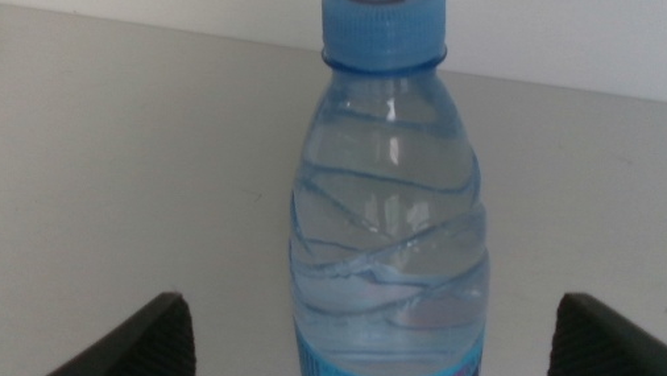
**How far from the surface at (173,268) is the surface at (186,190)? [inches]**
3 inches

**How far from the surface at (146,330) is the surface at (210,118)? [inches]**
15 inches

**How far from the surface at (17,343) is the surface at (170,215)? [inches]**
4 inches

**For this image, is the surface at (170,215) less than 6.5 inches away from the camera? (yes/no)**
no

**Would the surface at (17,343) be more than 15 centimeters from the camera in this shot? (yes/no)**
yes

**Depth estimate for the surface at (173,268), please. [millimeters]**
321 millimeters

